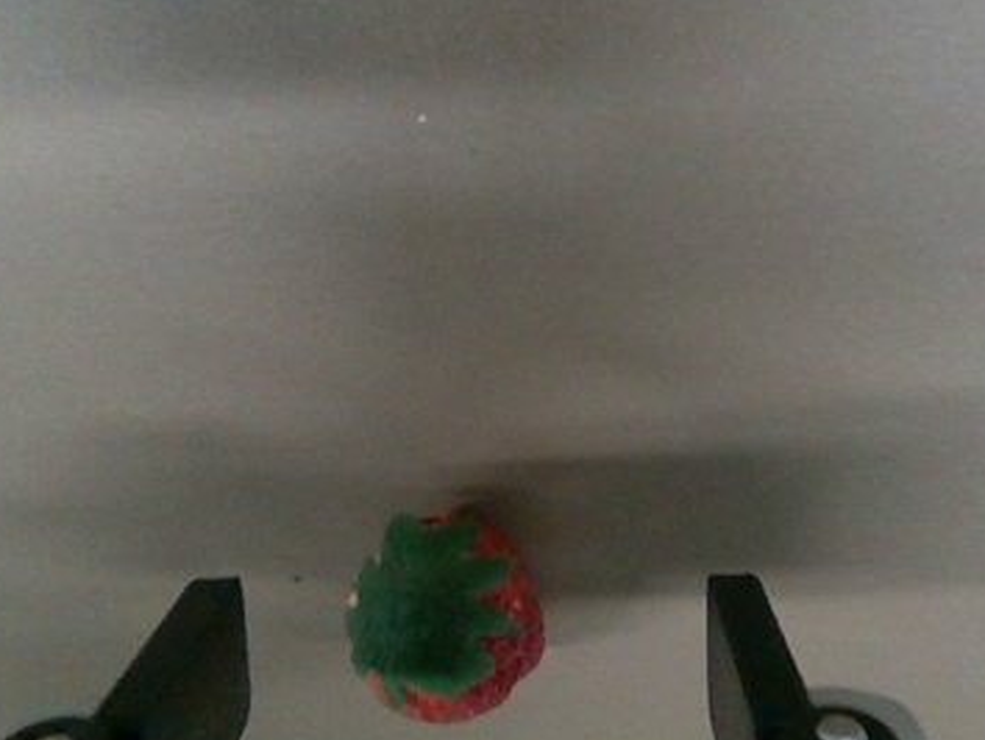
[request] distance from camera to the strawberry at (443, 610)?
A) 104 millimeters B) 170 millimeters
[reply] B
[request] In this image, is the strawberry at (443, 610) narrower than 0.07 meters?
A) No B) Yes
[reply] B
